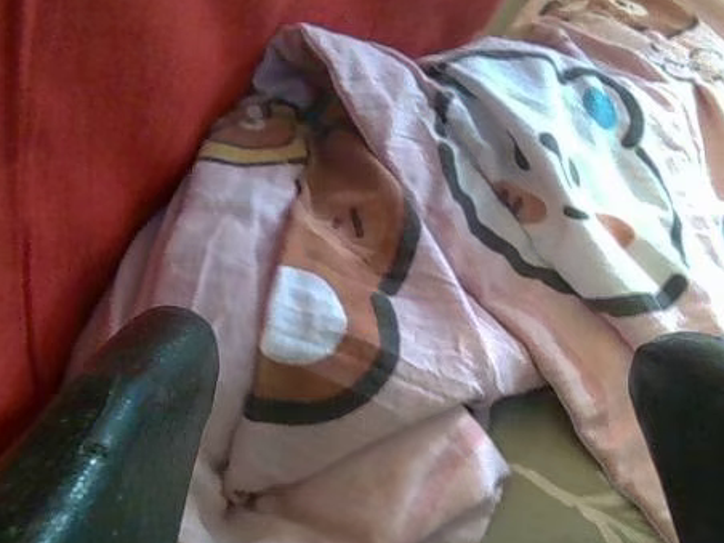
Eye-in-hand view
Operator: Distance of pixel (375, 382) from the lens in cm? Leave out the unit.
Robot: 25.0
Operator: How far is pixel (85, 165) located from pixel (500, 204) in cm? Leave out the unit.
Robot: 19.5
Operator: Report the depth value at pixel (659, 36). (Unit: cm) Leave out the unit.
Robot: 77.4
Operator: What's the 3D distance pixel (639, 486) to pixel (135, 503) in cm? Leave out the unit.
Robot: 27.1
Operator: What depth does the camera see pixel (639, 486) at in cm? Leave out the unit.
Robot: 28.2
